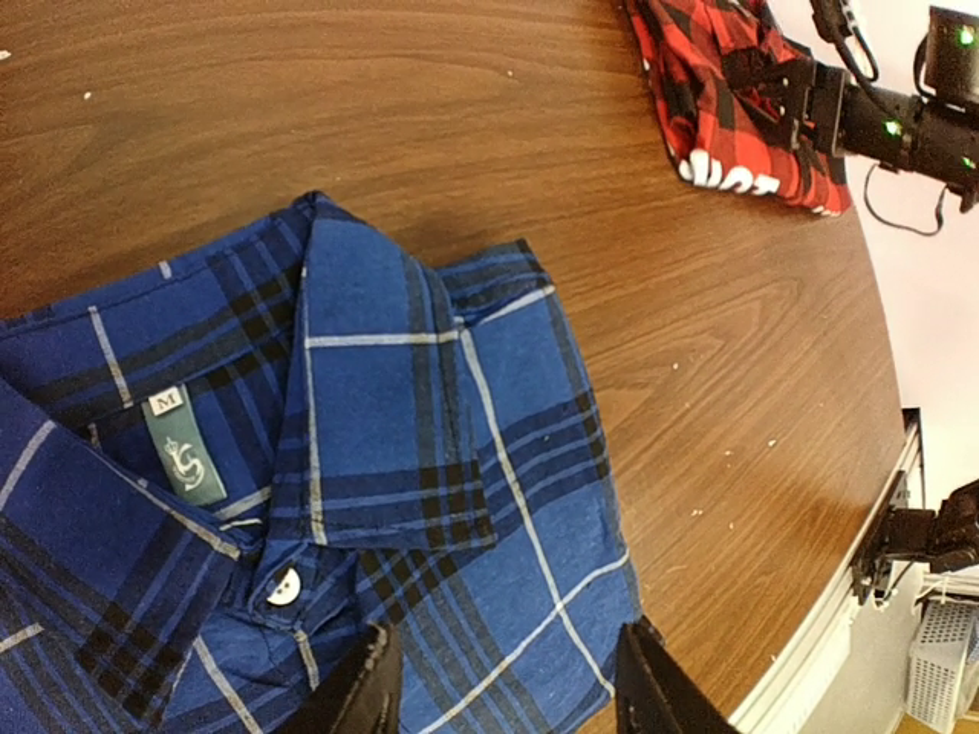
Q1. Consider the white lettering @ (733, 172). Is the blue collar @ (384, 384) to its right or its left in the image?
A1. Left

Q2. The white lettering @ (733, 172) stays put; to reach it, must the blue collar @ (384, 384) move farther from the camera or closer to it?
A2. Farther

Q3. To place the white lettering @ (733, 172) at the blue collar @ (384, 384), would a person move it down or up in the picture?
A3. Down

